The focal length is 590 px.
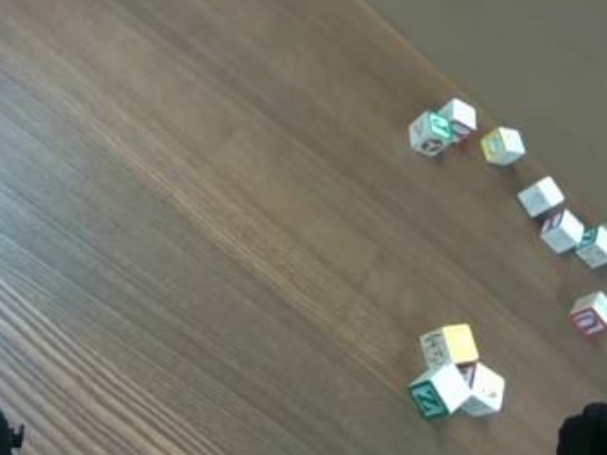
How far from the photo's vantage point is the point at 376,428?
0.434 meters

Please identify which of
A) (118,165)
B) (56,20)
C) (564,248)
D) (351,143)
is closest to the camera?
(118,165)

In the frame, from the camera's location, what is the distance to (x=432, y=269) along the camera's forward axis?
53.2 centimetres

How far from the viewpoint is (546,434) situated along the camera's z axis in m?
0.515

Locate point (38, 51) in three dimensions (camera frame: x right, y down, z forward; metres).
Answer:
(-0.197, -0.131, 0.431)

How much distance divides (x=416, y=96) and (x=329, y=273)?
0.859 ft

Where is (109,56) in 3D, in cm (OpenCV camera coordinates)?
(-15.4, -13.5, 46.0)

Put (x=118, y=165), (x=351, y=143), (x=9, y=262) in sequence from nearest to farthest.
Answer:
(x=9, y=262)
(x=118, y=165)
(x=351, y=143)

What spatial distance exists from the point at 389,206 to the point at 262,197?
130mm

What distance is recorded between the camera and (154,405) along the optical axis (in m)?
0.362

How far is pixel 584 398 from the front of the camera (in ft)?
1.830

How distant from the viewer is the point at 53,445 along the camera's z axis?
32.6 centimetres

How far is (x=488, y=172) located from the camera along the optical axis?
0.638 metres

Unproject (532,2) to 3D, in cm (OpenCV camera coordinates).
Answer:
(23.3, -23.0, 59.8)

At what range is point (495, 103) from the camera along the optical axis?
68.7cm

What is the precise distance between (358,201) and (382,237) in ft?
0.126

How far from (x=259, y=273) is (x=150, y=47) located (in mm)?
211

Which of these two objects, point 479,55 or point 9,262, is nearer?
point 9,262

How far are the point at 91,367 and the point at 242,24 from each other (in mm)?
348

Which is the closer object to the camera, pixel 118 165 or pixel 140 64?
pixel 118 165

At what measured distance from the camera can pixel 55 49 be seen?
43.8 centimetres

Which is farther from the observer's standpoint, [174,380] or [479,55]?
[479,55]

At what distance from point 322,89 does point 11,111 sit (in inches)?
11.03
